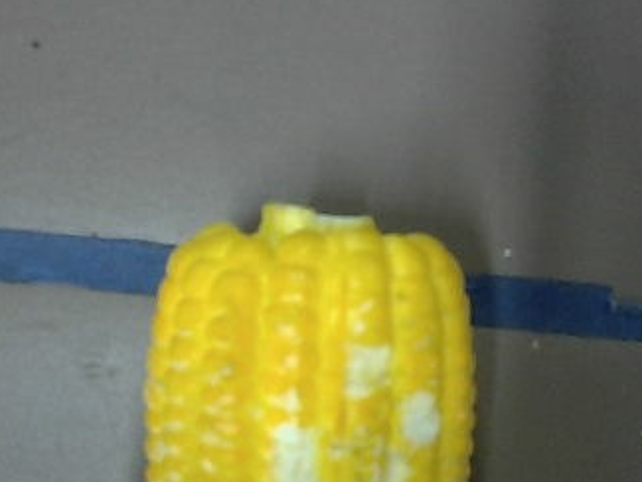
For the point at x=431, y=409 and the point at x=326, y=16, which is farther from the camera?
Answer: Between the point at x=326, y=16 and the point at x=431, y=409, the one that lies farther from the camera is the point at x=326, y=16.
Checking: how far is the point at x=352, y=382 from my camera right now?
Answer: In this image, the depth of the point at x=352, y=382 is roughly 12.9 centimeters.
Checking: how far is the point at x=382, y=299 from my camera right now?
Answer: The camera sees the point at x=382, y=299 at a depth of 13.3 centimeters.
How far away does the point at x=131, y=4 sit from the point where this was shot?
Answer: The point at x=131, y=4 lies at roughly 17.3 centimeters from the camera.
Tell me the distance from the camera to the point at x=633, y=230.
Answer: The distance between the lens and the point at x=633, y=230 is 16.8 centimeters.
